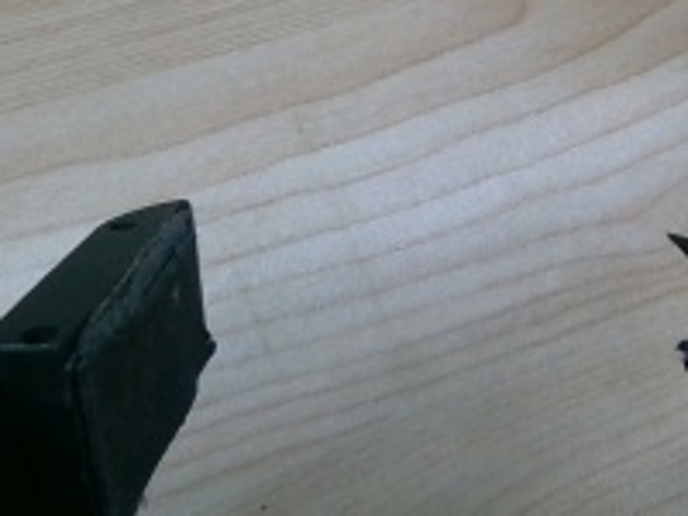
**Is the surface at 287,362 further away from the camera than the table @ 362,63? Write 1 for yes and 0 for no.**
0

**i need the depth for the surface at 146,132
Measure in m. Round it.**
0.15

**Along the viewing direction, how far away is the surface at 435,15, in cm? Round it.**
17

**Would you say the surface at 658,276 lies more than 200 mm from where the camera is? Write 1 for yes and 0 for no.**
0

